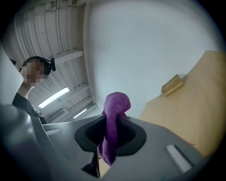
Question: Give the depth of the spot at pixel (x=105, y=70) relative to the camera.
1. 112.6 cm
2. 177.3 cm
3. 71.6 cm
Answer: 1.

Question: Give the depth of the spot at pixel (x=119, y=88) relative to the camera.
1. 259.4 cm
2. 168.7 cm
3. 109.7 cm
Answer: 3.

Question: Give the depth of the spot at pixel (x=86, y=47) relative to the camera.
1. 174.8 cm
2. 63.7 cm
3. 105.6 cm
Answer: 3.

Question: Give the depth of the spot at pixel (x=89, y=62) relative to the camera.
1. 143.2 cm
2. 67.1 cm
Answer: 1.

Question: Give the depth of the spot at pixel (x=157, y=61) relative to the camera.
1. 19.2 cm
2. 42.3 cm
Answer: 2.

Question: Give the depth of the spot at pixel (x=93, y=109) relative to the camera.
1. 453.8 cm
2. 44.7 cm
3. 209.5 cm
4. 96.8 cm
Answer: 1.

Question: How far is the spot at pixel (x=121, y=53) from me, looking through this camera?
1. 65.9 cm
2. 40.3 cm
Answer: 1.

